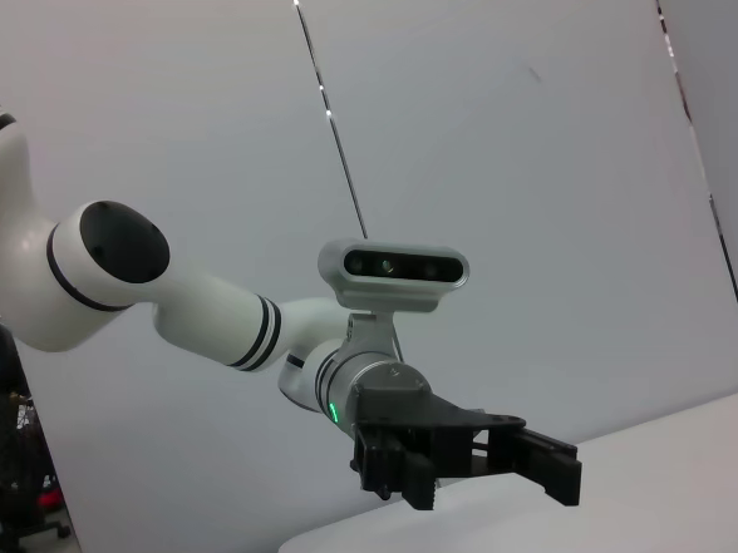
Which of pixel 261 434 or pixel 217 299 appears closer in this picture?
pixel 217 299

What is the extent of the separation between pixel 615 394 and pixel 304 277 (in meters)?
0.405

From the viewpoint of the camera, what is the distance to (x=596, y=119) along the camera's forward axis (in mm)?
901

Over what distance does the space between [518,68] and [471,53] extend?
0.193ft

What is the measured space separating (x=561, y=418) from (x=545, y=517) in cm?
18.4

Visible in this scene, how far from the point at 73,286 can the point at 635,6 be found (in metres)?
0.726

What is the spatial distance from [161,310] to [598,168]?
0.588 metres

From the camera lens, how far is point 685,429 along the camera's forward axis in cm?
88.6

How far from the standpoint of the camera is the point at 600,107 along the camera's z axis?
2.955 ft

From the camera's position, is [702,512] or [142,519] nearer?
[702,512]

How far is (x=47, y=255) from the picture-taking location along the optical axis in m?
0.471

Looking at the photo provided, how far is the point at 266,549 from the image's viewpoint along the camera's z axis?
90.0 centimetres

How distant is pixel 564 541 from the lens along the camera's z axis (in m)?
0.707

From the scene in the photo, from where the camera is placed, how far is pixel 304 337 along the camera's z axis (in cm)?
57.3

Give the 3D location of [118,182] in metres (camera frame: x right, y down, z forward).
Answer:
(-0.279, -0.105, 0.854)

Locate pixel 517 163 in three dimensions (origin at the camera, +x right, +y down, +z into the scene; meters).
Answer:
(0.175, -0.133, 0.895)

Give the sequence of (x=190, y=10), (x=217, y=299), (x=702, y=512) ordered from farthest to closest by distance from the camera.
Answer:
(x=190, y=10), (x=702, y=512), (x=217, y=299)

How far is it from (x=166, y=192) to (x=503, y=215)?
390mm

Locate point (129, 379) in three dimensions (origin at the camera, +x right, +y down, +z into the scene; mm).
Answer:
(-272, 117, 873)

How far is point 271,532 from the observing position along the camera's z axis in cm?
89.9

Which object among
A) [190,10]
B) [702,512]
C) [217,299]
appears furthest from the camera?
[190,10]

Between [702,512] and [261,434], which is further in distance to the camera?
[261,434]

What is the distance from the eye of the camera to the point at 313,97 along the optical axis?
0.867 meters
